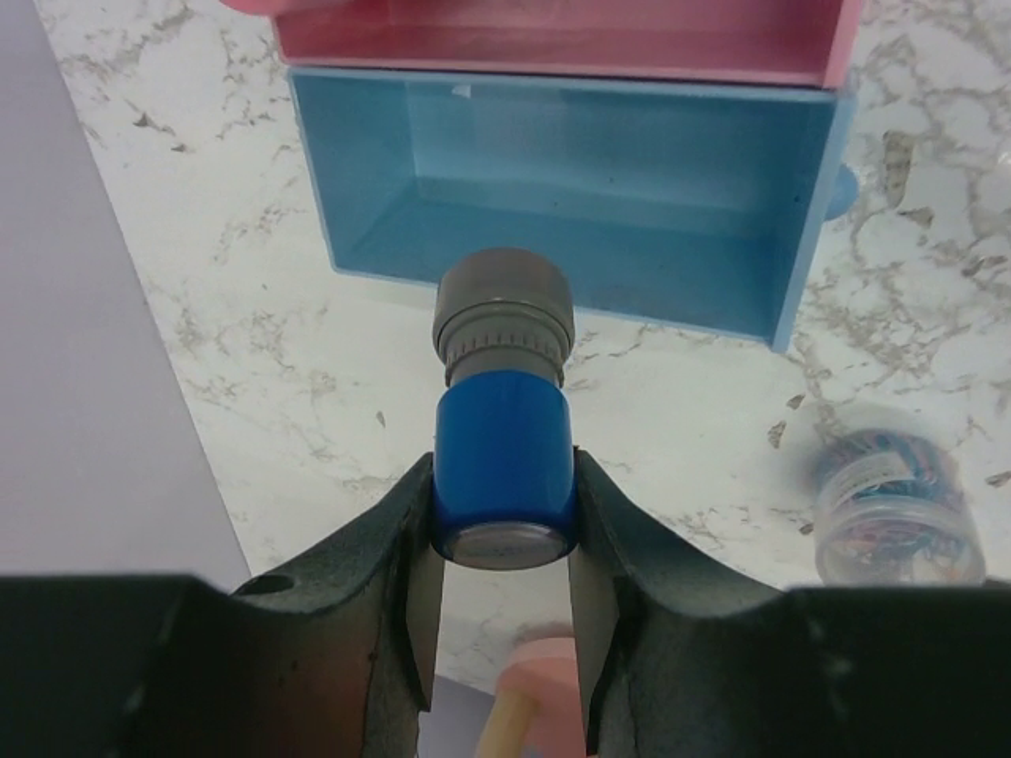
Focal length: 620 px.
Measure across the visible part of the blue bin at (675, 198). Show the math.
Real size ~ 16.7 cm
Opposite edges: (317, 199), (824, 220)
Size in pixels = sqrt((824 - 317)**2 + (220 - 199)**2) = 507 px
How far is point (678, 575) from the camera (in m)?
0.07
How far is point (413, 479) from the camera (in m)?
0.12
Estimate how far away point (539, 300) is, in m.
0.13
